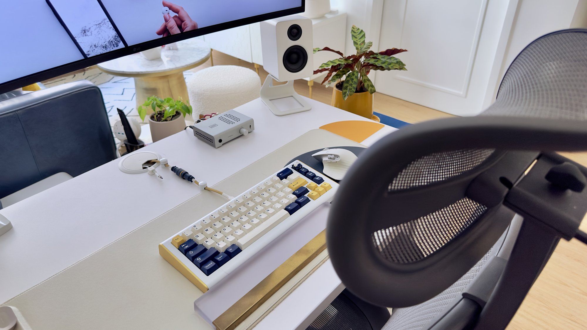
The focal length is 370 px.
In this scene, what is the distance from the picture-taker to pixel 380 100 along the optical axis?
2.77 meters

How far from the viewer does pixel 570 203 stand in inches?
9.8

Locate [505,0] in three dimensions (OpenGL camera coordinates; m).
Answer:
(1.19, 0.92, -2.07)

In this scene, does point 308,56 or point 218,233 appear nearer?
point 218,233

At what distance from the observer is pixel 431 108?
2643mm

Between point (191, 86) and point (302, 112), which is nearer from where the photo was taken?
point (302, 112)

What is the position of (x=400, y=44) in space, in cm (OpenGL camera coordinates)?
(75, 85, -260)

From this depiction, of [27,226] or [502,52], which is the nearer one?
[27,226]

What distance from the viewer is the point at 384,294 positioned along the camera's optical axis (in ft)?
0.80

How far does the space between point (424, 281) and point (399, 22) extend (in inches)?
102

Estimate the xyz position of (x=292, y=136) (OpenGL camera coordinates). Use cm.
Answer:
(0, 7, -96)

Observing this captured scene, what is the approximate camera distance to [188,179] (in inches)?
31.5

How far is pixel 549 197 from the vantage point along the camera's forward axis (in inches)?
9.8

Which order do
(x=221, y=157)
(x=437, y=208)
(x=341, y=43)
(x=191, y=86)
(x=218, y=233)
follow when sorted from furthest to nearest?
(x=341, y=43) → (x=191, y=86) → (x=221, y=157) → (x=218, y=233) → (x=437, y=208)

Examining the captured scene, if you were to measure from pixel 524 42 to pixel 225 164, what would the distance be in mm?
2013

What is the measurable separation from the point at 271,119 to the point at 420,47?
6.06 ft

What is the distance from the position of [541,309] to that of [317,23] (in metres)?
1.97

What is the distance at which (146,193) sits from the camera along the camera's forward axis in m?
0.78

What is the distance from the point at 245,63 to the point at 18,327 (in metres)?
3.23

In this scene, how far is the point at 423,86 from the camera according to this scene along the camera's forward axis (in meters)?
2.60

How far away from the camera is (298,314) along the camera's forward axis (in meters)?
0.54

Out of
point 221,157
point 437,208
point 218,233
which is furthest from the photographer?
point 221,157

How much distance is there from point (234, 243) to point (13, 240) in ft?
1.35
